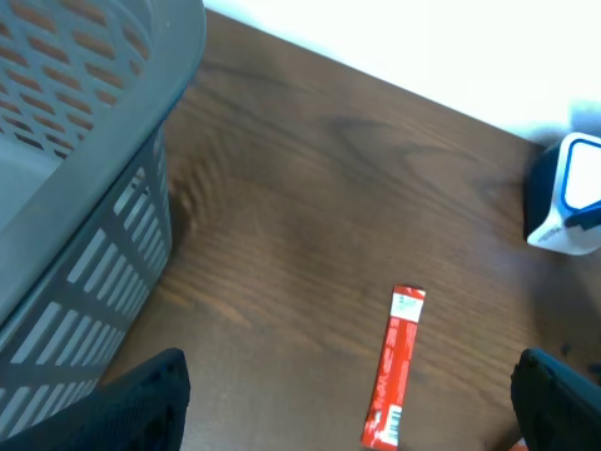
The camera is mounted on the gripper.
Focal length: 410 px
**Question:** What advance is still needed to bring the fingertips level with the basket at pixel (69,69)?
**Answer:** 19cm ahead.

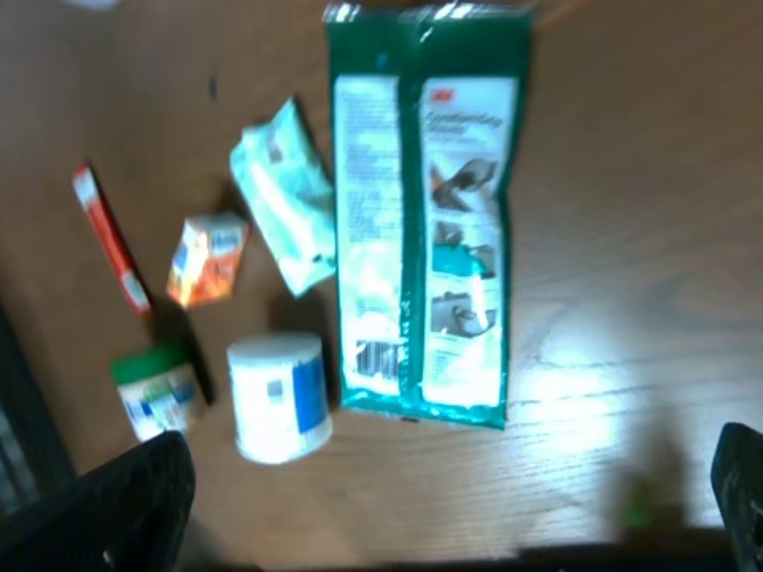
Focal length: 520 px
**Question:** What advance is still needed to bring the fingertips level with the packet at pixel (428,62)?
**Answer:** 31cm ahead.

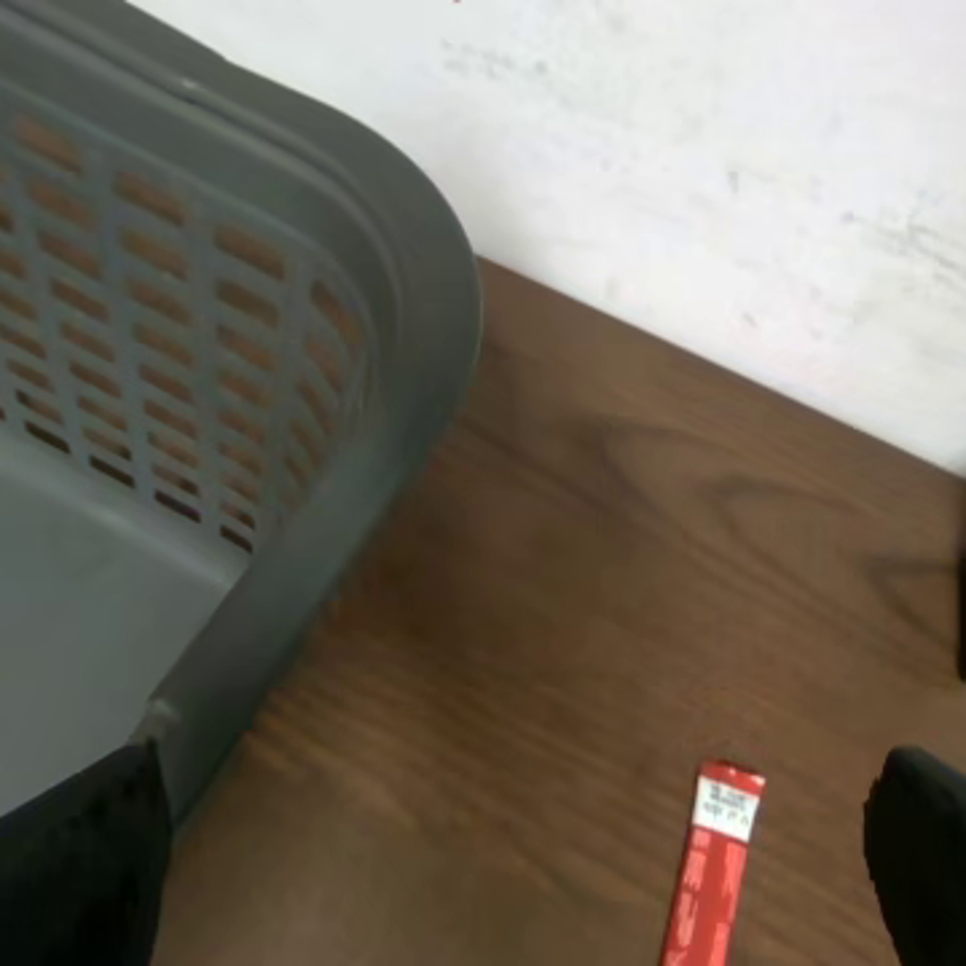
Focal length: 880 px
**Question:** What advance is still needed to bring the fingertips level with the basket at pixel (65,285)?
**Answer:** 25cm ahead.

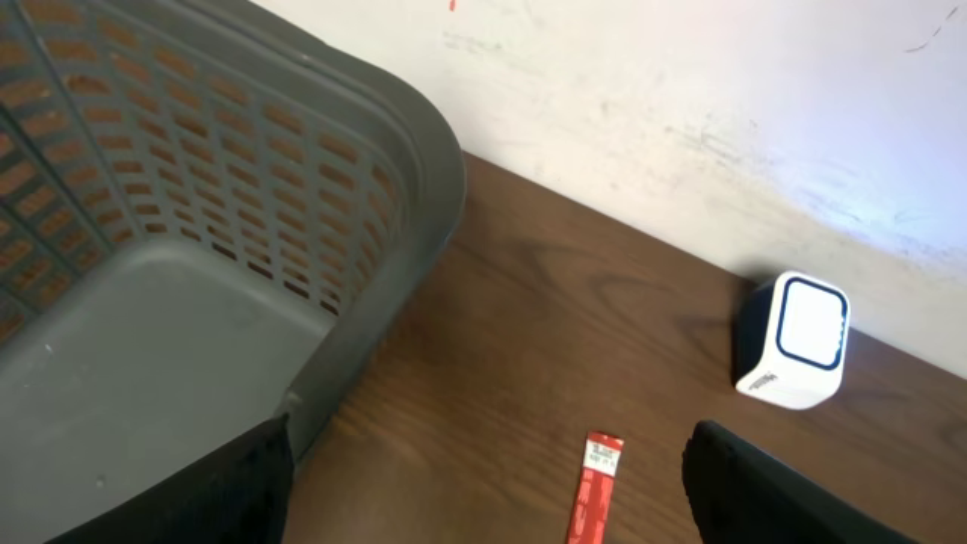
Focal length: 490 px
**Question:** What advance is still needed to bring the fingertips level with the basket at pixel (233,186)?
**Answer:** 26cm ahead.

